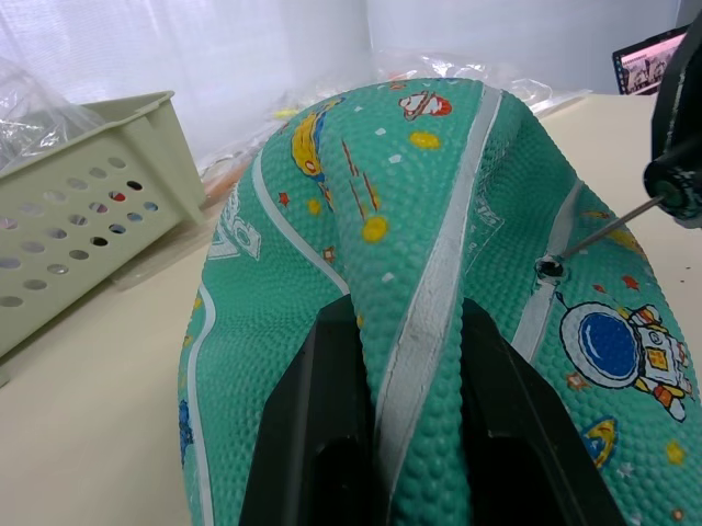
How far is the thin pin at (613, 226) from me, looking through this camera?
0.120 m.

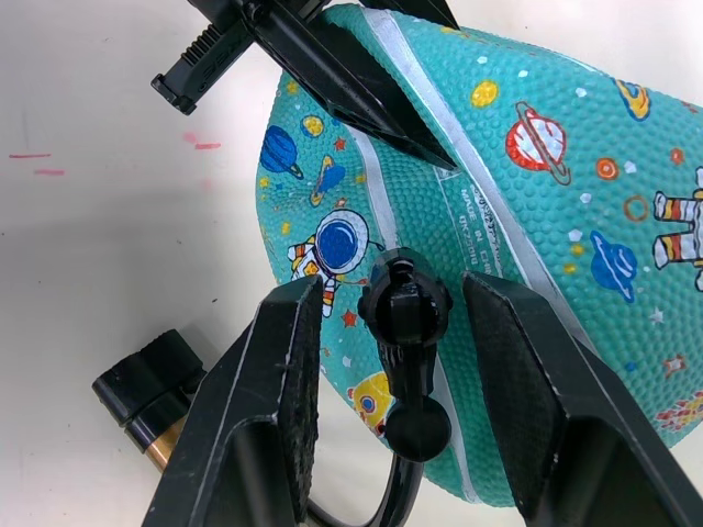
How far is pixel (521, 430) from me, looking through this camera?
0.070 m.

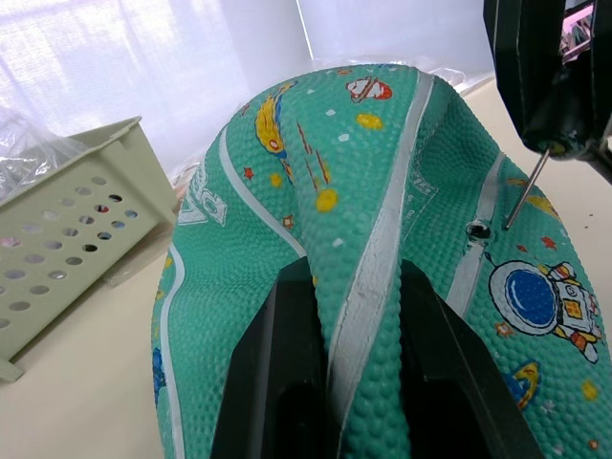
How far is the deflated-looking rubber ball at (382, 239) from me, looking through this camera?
0.069 m.

